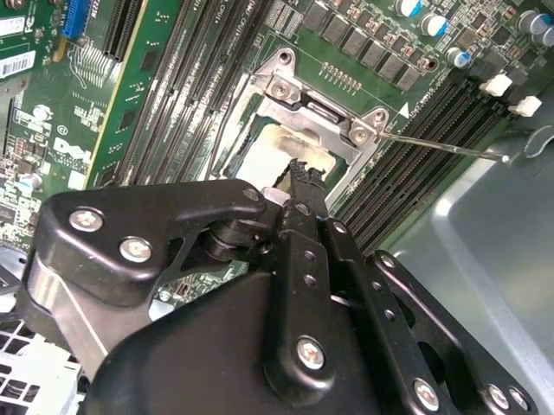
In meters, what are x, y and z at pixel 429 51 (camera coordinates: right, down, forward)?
(0.071, -0.071, 0.157)

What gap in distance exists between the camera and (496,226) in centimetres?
16.6

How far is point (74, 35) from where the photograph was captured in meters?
0.146

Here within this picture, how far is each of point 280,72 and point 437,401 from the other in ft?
0.458

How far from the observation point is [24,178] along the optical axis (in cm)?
18.8

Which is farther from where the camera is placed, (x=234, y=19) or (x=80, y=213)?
(x=234, y=19)

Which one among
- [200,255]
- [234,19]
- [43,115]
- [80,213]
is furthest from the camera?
[43,115]

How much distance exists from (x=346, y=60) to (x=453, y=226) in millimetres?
107

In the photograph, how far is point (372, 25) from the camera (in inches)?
5.89

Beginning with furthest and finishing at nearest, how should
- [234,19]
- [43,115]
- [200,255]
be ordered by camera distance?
[43,115] > [234,19] > [200,255]

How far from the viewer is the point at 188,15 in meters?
0.146

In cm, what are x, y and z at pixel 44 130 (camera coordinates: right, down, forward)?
(-12.0, -3.9, 17.6)

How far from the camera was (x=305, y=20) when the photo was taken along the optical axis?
0.473ft

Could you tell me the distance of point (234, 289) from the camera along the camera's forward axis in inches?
3.04

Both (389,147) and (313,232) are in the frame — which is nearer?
(313,232)

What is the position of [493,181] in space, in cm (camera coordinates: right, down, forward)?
(11.5, -1.3, 17.9)

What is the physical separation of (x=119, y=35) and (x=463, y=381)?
0.173 metres

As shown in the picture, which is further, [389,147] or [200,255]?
[389,147]

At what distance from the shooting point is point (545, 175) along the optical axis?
0.507ft

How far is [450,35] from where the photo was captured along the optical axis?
0.502 feet

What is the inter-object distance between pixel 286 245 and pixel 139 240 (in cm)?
3.8

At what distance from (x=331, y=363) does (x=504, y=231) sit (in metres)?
0.140

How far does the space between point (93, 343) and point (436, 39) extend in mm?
173
